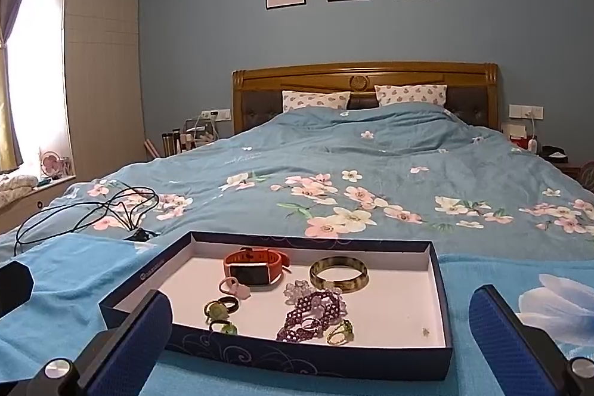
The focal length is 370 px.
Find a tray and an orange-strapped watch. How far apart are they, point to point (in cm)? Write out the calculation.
Tray: at (397, 315), depth ≈ 31.6 cm
Orange-strapped watch: at (251, 266), depth ≈ 36.7 cm
Gap in the image plane ≈ 14.5 cm
Depth gap = 36.7 - 31.6 = 5.1 cm
Total distance = √(gap in the image plane² + depth gap²) = √(14.5² + 5.1²) = 15.4 cm
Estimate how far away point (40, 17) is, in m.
1.91
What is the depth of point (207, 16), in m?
2.48
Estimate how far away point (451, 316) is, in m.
0.30
